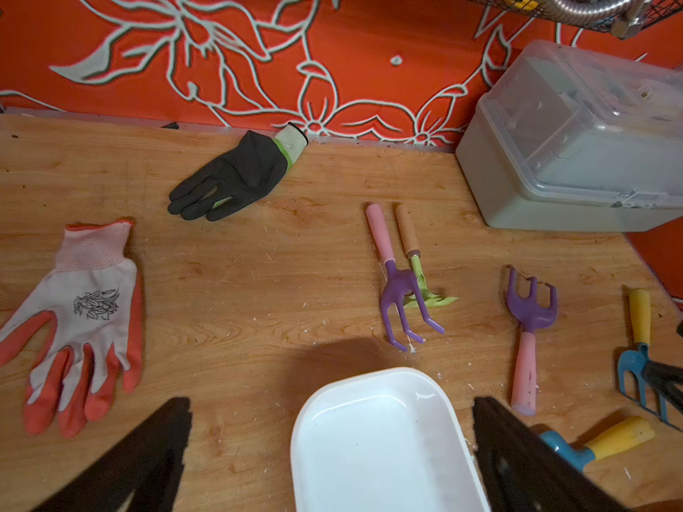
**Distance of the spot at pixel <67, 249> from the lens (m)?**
0.307 m, roughly.

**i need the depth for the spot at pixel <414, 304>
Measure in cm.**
40.4 cm.

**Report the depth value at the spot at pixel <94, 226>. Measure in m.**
Somewhere near 0.346 m.

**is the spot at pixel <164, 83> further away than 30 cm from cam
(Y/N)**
Y

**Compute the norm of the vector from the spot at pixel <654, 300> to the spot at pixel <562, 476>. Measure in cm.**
Close to 71.1 cm.

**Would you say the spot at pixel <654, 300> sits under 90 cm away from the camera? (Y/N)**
Y

